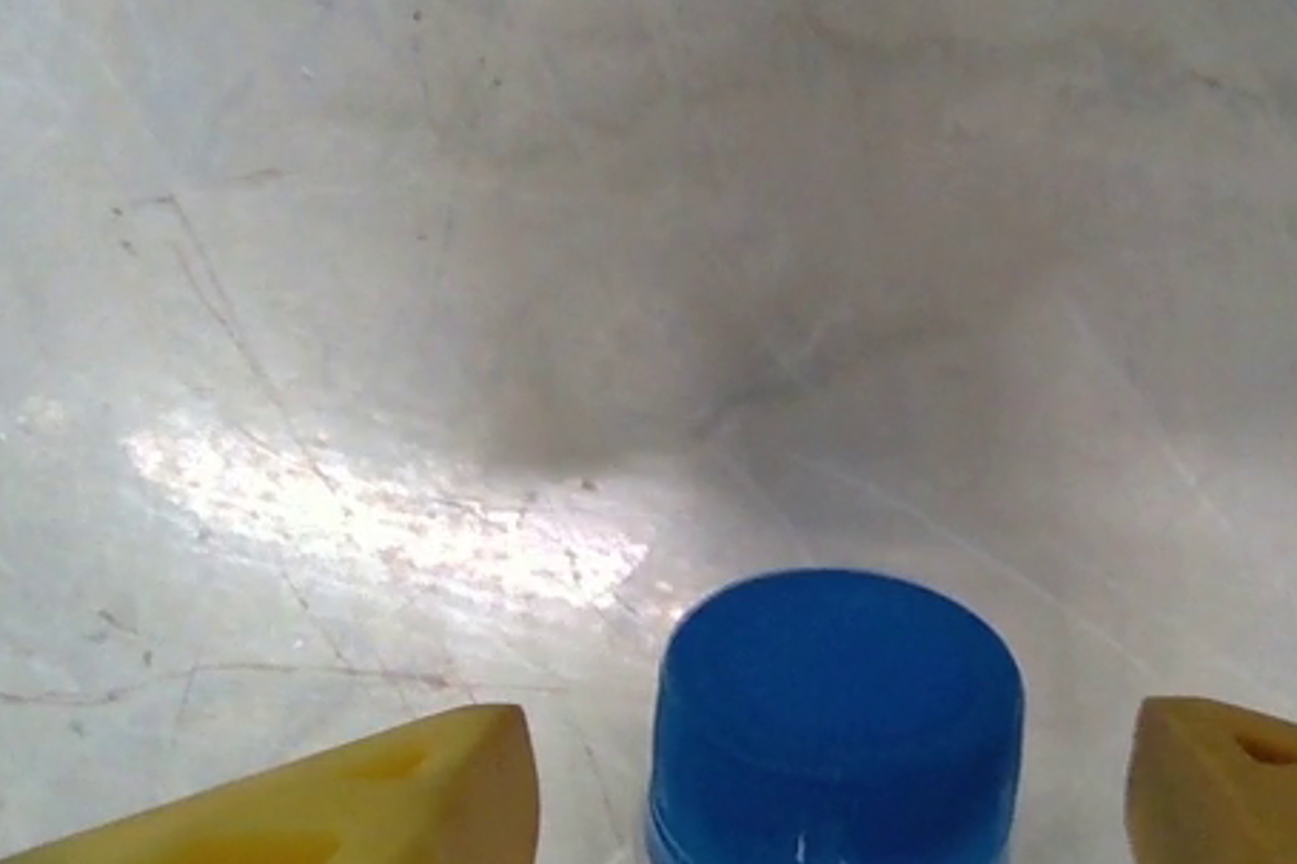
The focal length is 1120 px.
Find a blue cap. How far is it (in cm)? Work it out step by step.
Position in the image: (836, 708)
Endpoints: (652, 751), (1015, 787)
Apparent size = sqrt((1015 - 652)**2 + (787 - 751)**2) = 365 px
True size ~ 2.5 cm
Distance from the camera = focal length * true size / apparent size = 1120 * 2.5 / 365 = 7.7 cm
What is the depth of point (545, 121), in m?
0.10
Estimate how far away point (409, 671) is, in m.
0.12
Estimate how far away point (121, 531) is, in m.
0.12
